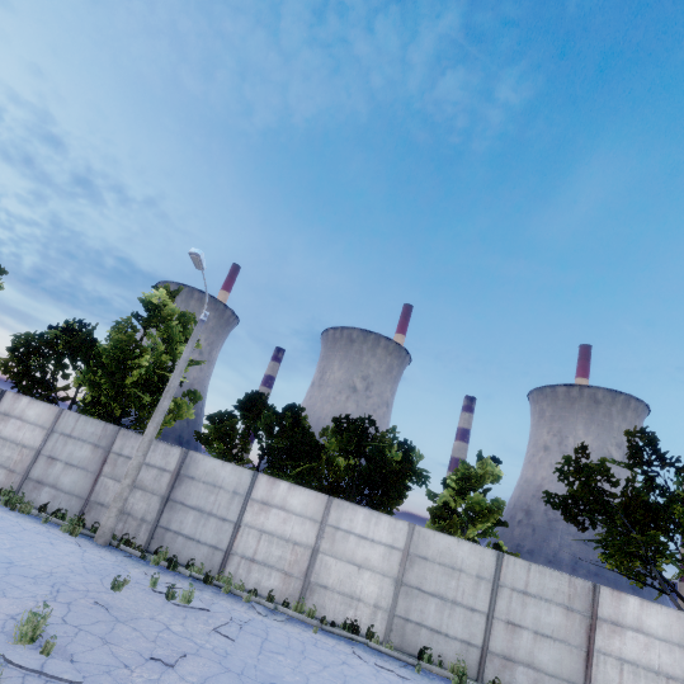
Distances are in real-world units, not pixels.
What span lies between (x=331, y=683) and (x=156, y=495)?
9066mm

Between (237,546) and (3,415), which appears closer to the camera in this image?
(237,546)

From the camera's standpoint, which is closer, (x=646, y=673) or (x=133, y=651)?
(x=133, y=651)

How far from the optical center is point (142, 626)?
26.4 ft

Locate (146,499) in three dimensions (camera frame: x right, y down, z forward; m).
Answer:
(-7.21, 5.88, 14.38)

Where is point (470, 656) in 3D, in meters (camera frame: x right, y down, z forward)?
(3.90, 9.70, 12.12)

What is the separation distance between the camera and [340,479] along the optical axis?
18883 millimetres

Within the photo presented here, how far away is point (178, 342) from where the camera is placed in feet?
62.6

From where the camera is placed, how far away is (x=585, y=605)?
12446 mm

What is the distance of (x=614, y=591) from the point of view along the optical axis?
41.6 ft

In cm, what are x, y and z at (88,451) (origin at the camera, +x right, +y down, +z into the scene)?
(-998, 438, 1533)

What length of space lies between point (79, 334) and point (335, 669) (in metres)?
22.1

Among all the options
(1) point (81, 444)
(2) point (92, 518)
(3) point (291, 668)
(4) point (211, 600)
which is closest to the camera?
(3) point (291, 668)

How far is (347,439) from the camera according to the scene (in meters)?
19.6

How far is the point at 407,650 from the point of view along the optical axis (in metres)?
12.3

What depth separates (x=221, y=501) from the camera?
14323 mm

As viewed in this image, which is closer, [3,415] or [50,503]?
[50,503]

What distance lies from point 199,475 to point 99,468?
4019 mm

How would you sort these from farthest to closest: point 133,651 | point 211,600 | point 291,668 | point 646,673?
point 646,673, point 211,600, point 291,668, point 133,651

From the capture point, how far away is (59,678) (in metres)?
5.43

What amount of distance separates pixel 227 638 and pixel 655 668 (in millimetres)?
12493

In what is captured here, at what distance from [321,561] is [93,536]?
7.87 meters

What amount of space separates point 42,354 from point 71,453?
8.75 metres
